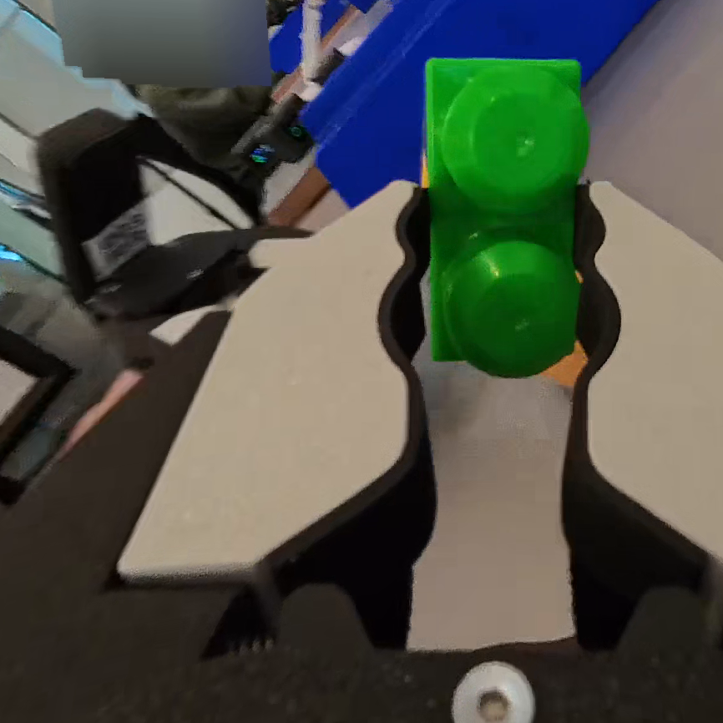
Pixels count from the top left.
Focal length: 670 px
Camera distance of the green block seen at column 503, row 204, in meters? The camera is 0.12 meters from the green block seen at column 503, row 204.
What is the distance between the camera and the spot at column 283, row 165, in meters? It's roughly 1.00 meters from the lens.
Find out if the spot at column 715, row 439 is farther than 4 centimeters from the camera yes
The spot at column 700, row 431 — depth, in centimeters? It's about 7 centimeters away.
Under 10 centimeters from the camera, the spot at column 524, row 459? no
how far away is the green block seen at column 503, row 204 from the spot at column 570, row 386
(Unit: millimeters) About 153 millimeters, straight-line.
